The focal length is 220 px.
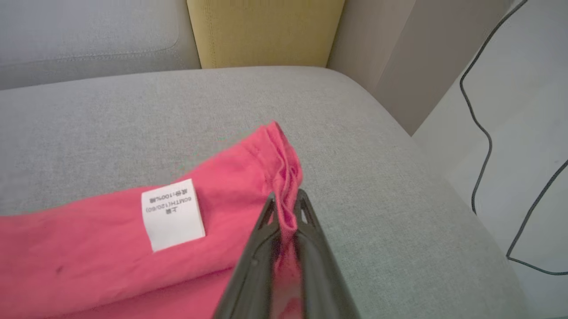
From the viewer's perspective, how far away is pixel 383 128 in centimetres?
31.1

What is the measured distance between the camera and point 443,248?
0.665 ft

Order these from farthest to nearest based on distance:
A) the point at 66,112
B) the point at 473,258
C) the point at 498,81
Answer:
1. the point at 498,81
2. the point at 66,112
3. the point at 473,258

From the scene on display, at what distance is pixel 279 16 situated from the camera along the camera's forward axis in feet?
1.32

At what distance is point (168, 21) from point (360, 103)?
1.582 feet

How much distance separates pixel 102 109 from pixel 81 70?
270 mm

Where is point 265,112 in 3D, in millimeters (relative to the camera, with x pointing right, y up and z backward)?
(-25, 64, -297)

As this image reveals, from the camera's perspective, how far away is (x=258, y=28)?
1.349 ft

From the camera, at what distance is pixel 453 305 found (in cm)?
17.4

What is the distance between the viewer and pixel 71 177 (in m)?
0.20

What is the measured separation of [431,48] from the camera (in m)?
0.39

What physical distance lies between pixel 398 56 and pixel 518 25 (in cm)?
22.0

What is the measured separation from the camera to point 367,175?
0.812 ft

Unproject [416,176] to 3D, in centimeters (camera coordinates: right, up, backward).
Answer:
(15.5, -1.9, -25.7)

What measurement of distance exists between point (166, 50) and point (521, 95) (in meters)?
0.71

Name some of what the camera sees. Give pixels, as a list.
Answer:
- white care label [172,213]

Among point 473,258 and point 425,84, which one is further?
point 425,84

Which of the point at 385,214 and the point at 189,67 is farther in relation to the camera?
the point at 189,67
